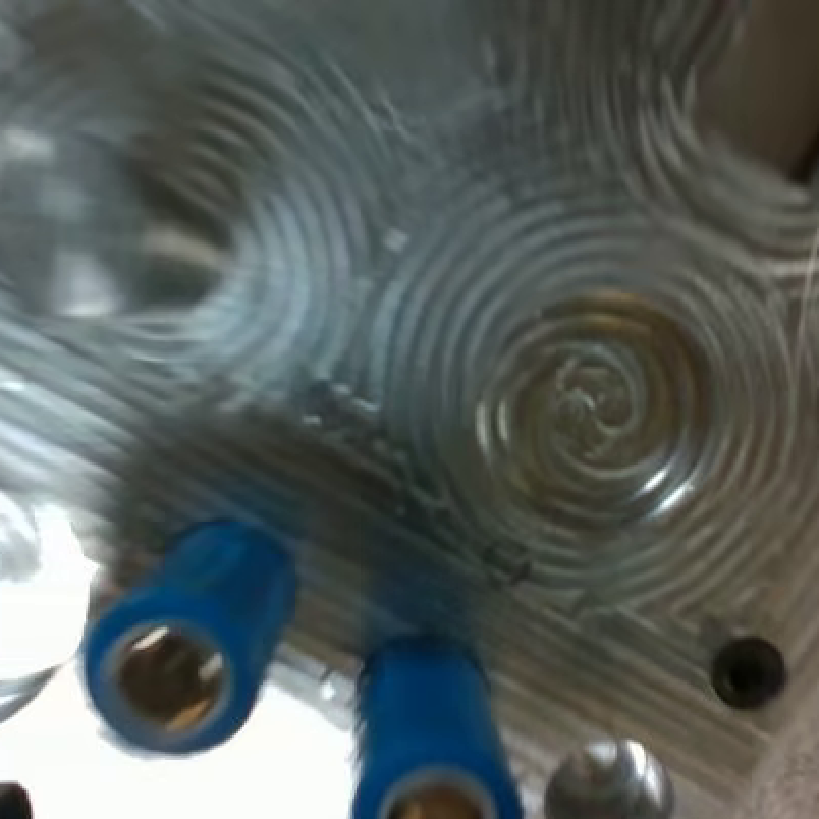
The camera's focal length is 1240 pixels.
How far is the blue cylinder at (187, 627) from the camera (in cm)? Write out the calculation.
Actual span ≈ 1.6 cm
Edge pixels: (143, 583), (256, 696)
Span in the image = √((256 - 143)² + (696 - 583)²) = 160 px
Distance from the camera = focal length · actual span / span in the image = 1240 · 1.6 / 160 = 12.4 cm
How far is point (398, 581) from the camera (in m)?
0.170
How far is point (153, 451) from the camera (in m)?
0.165
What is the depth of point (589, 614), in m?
0.172
